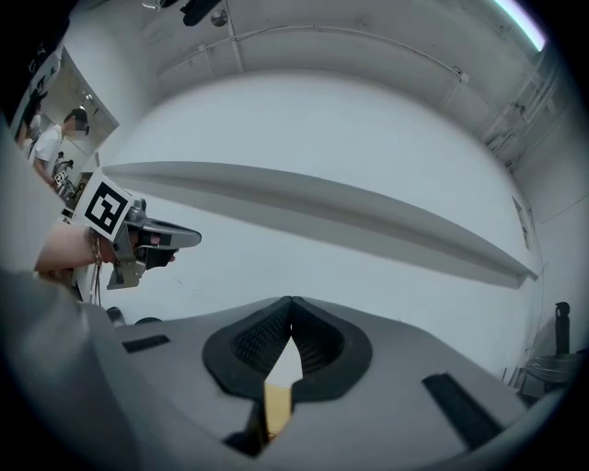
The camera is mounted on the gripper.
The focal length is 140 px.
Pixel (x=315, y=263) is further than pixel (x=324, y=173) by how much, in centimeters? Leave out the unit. 7.1
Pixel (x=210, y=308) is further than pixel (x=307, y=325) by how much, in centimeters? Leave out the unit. 36.9
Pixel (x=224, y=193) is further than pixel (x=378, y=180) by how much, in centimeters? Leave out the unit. 19.6
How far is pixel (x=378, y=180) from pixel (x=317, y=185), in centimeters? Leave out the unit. 21.8
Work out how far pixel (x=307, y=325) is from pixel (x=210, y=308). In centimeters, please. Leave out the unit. 55.6
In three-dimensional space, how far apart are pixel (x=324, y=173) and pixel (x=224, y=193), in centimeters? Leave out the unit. 48.5
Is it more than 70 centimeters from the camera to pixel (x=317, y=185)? No
